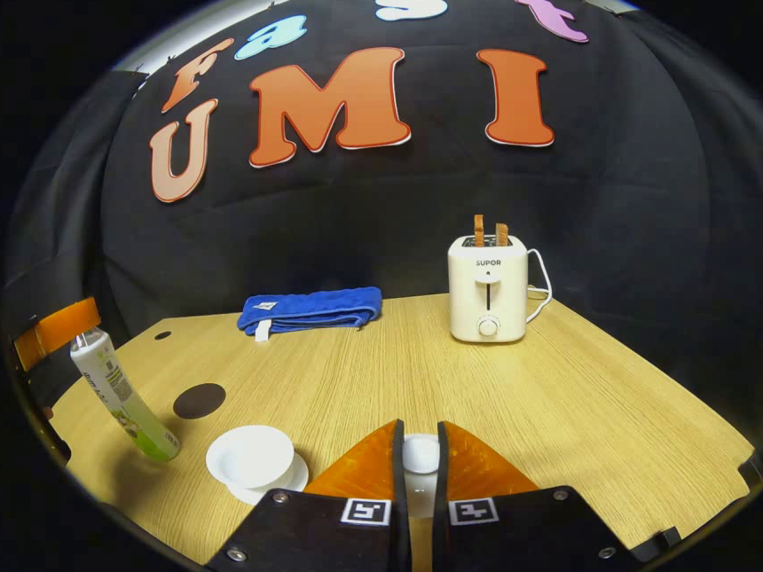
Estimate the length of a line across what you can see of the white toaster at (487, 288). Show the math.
Real size ≈ 11.5 cm
Edge pixels: (449, 288), (527, 288)
Apparent size = 527 − 449 = 78 px
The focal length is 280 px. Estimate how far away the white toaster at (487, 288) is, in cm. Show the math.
Distance = focal length × real size ÷ apparent size = 280 × 11.5 ÷ 78 = 41.3 cm
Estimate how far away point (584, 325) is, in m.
0.43
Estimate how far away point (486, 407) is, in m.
0.28
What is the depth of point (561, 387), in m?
0.29
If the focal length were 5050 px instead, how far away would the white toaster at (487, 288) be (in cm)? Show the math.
Distance = focal length × real size ÷ apparent size = 5050 × 11.5 ÷ 78 = 744.6 cm
